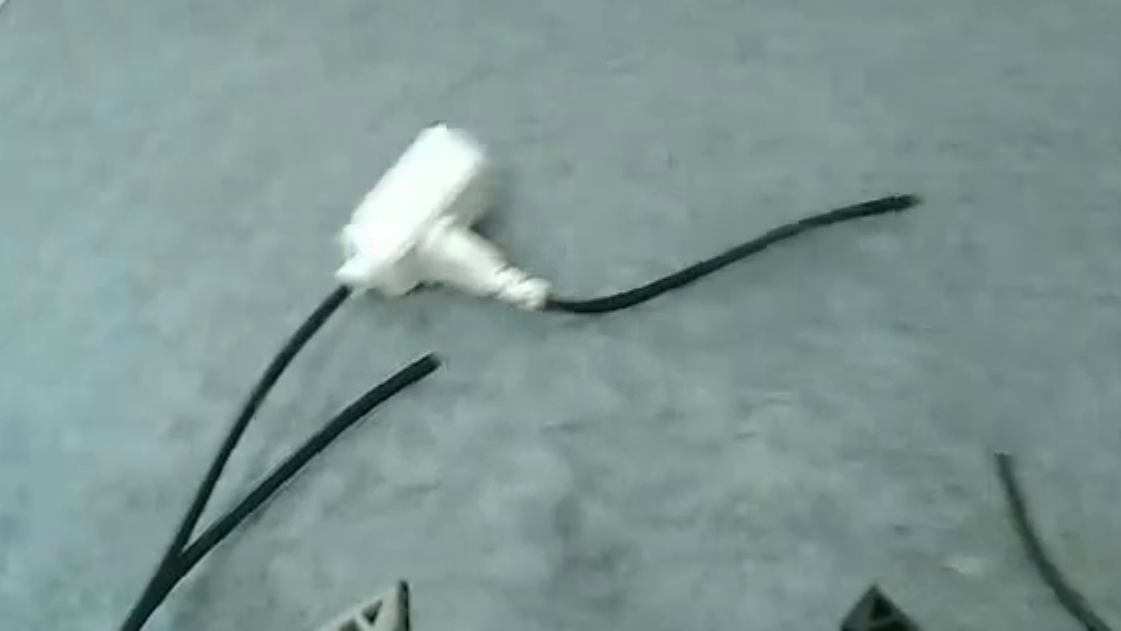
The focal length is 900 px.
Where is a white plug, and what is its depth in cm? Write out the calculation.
Pixel: (405, 239)
Edges: (442, 284), (456, 130)
Size in the image = sqrt((456 - 442)^2 + (284 - 130)^2) = 155 px
Actual size: about 4.6 cm
Depth = focal length * actual size / size in the image = 900 * 4.6 / 155 = 26.7 cm
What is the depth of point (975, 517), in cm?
23.3
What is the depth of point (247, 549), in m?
0.25
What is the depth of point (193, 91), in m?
0.34
